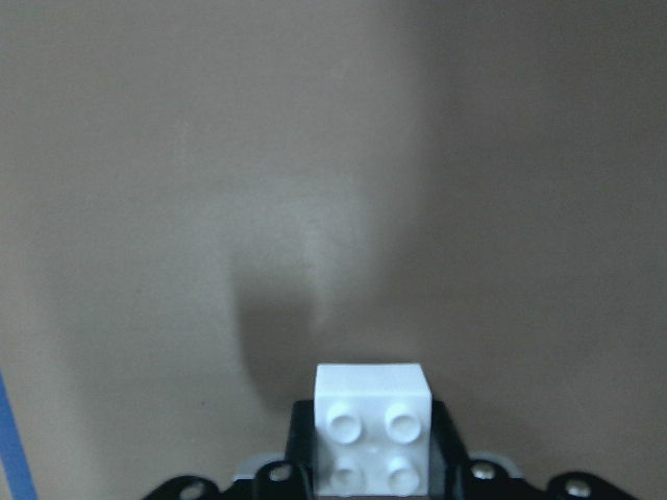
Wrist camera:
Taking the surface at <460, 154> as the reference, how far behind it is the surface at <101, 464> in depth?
31 mm

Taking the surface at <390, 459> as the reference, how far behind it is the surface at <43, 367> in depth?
26 mm

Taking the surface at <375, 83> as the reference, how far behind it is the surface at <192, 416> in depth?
26 mm

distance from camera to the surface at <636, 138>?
136 mm

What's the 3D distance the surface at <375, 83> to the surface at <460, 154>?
32 mm

